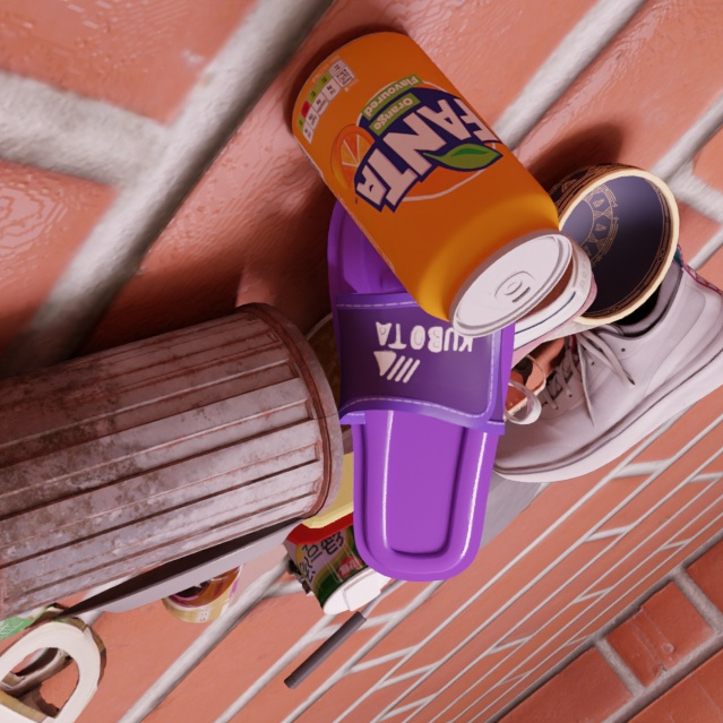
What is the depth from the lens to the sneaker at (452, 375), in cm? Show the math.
Edges: (359, 228), (359, 467)
Physical size across the line of sight ≈ 15.9 cm
Size in the image = 467 − 228 = 239 px
Focal length ≈ 1040 px
Distance = focal length × physical size ÷ size in the image = 1040 × 15.9 ÷ 239 = 69.2 cm
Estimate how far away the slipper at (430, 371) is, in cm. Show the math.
Edges: (341, 208), (373, 569)
Physical size across the line of sight ≈ 20.8 cm
Size in the image = √((373 − 341)² + (569 − 208)²) = 362 px
Distance = focal length × physical size ÷ size in the image = 1040 × 20.8 ÷ 362 = 59.8 cm
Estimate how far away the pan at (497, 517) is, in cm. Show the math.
Edges: (297, 686), (512, 481)
Physical size across the line of sight ≈ 29.9 cm
Size in the image = √((512 − 297)² + (686 − 481)²) = 297 px
Distance = focal length × physical size ÷ size in the image = 1040 × 29.9 ÷ 297 = 104.7 cm
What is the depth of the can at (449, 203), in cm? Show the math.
Edges: (324, 59), (533, 309)
Physical size across the line of sight ≈ 15.8 cm
Size in the image = √((533 − 324)² + (309 − 59)²) = 326 px
Distance = focal length × physical size ÷ size in the image = 1040 × 15.8 ÷ 326 = 50.4 cm
